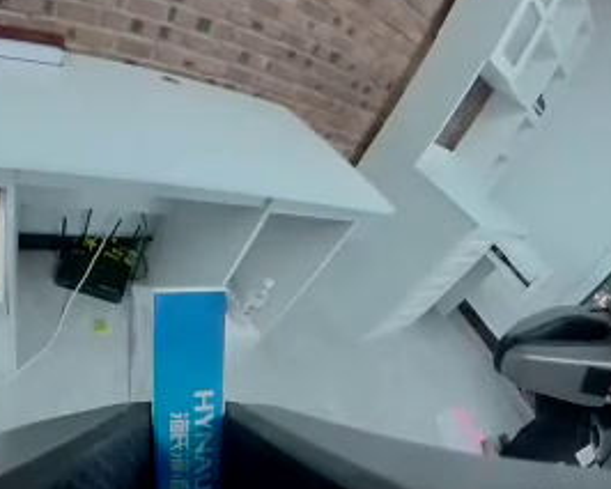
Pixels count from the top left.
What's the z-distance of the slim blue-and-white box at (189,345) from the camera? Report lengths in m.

roughly 0.09 meters

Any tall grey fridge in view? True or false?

false

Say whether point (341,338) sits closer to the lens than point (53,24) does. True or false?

false

